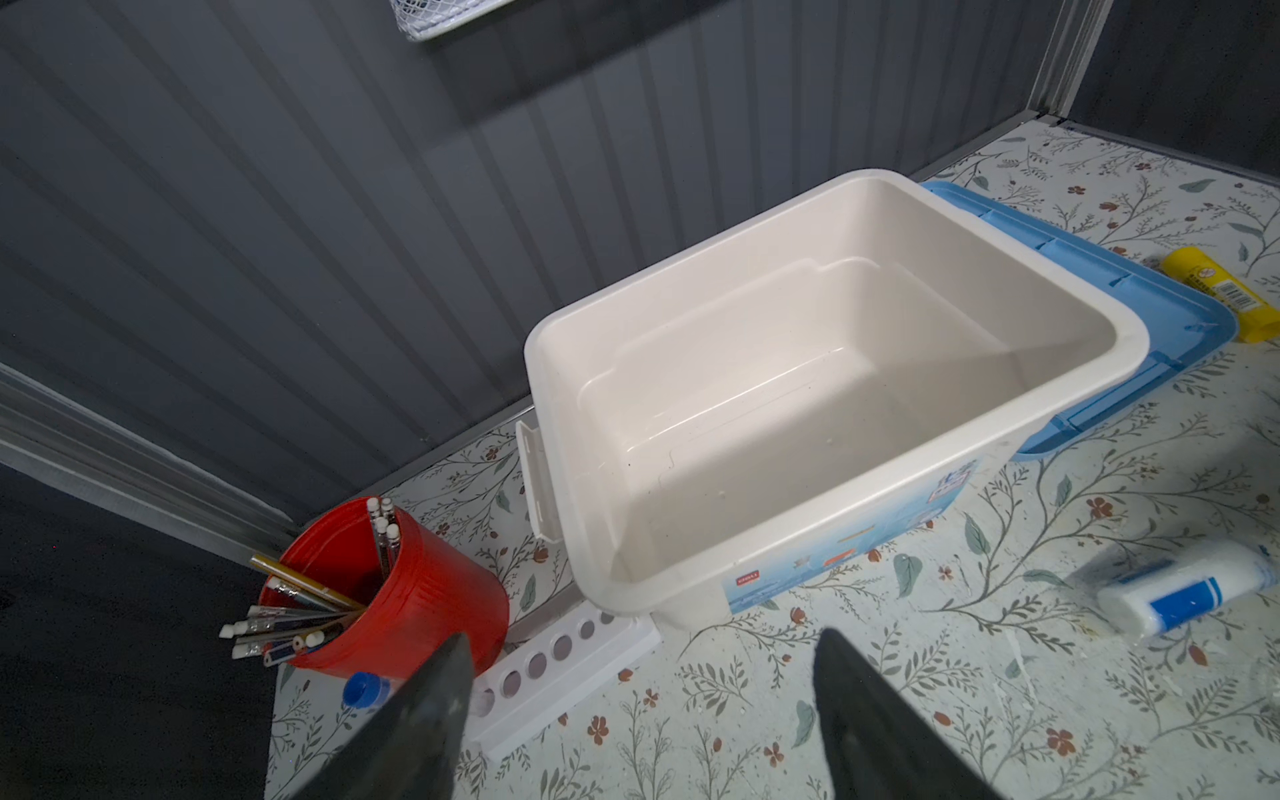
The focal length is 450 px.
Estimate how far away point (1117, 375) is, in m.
0.222
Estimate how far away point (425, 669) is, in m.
0.081
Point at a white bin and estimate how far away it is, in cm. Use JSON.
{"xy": [780, 393], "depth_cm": 46.9}
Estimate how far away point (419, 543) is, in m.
0.320
